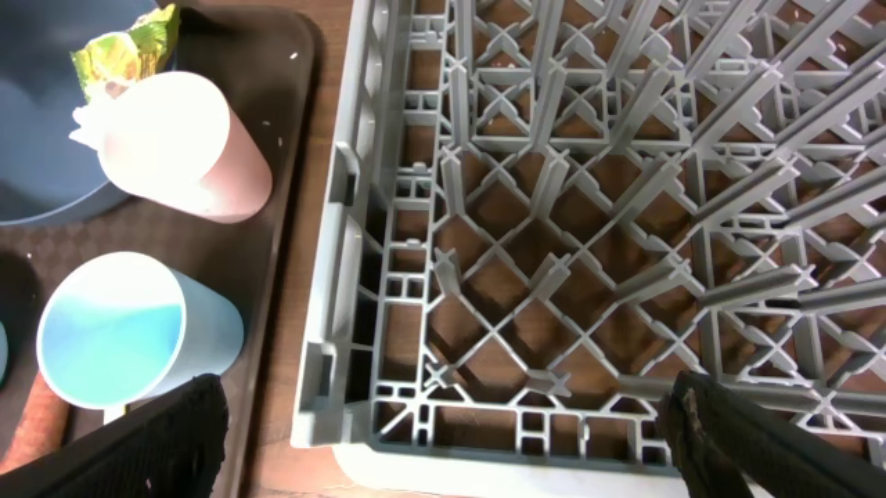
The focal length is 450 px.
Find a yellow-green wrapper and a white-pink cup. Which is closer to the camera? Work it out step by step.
Yellow-green wrapper: at (121, 57), depth ≈ 32.2 cm
White-pink cup: at (180, 154), depth ≈ 27.0 cm
Comparison: 27.0 < 32.2
Answer: white-pink cup
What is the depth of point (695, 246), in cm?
28.1
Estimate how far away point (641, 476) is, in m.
0.234
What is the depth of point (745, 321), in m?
0.269
